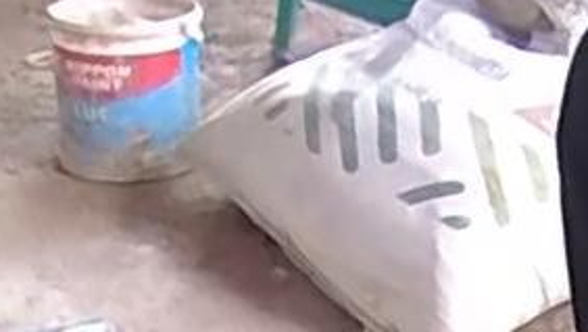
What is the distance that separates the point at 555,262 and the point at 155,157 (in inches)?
20.35

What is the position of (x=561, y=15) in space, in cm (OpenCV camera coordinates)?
(24.8, -13.9, 114.5)

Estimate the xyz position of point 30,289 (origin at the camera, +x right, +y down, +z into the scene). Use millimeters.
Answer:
(-257, 120, 1137)

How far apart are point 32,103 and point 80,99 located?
1.069ft

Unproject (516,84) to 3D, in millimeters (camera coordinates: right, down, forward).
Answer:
(199, -73, 1103)

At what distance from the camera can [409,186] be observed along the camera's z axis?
3.460 feet

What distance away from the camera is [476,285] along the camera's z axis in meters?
1.011

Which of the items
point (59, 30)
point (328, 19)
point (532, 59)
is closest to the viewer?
point (532, 59)

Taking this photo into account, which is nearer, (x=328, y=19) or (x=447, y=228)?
(x=447, y=228)

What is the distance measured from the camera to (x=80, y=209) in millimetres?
1335

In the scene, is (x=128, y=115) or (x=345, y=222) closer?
(x=345, y=222)

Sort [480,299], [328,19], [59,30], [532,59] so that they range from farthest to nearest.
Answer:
1. [328,19]
2. [59,30]
3. [532,59]
4. [480,299]

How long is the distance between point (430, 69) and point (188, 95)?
0.367m

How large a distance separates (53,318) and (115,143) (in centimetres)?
34.5

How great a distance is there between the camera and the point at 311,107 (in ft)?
3.721

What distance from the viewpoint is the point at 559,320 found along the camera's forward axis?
1103 millimetres

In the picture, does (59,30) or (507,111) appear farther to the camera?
(59,30)

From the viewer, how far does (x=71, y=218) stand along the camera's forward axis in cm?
131.2

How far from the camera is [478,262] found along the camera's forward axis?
39.85 inches

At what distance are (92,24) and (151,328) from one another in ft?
1.413

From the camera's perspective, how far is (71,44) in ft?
4.388

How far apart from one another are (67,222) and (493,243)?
0.503 metres

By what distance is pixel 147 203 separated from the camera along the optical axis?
134.4 cm
